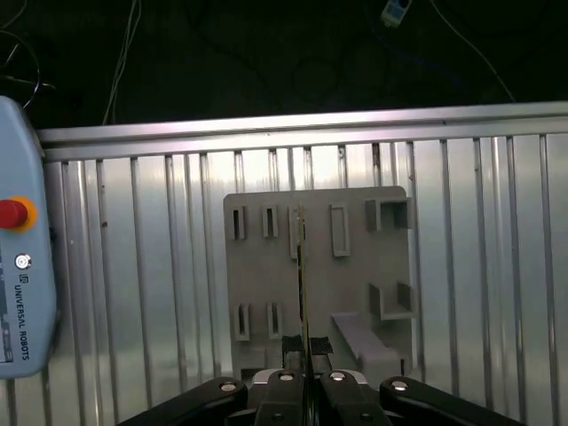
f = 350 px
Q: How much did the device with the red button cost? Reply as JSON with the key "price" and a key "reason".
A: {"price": null, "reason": "The price can't be told from the photo."}
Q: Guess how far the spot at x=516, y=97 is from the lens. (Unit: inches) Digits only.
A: 49.2
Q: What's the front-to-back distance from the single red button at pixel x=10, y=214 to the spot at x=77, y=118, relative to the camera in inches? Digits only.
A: 34.4
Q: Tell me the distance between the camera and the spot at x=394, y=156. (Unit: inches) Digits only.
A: 16.0
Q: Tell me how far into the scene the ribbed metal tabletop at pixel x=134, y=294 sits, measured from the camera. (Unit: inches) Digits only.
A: 15.8
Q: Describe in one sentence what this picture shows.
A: A black robot gripper points toward a grey board with slotted and bracket-like parts on a ribbed metal surface, with a blue Universal Robots control device at the left edge.
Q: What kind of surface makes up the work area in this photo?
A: A ribbed, silvery metal surface
